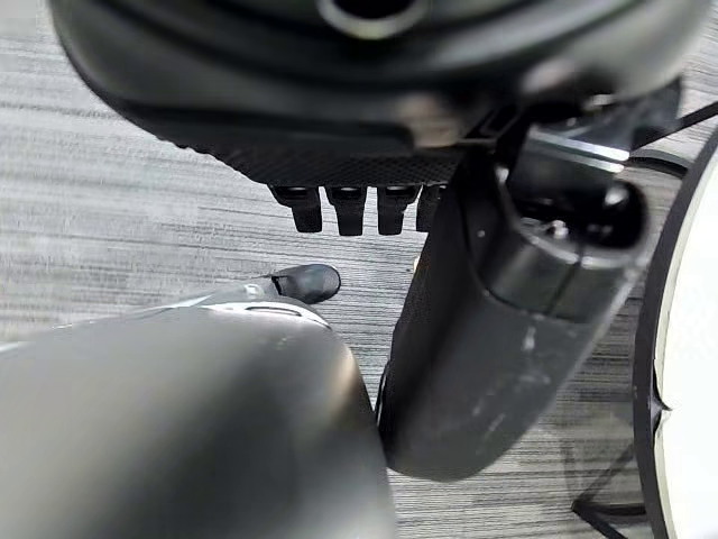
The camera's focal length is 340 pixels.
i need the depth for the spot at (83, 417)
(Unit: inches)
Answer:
It's roughly 3.0 in from the lens.
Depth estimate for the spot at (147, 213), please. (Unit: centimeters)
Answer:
I'd estimate 55.6 cm.
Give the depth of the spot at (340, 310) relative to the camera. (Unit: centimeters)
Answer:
Looks like 60.1 cm.
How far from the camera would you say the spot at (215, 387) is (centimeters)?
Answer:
Its depth is about 8.6 cm.
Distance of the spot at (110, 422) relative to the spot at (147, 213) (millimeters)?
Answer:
About 594 mm, straight-line.
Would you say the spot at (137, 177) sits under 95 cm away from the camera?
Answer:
yes
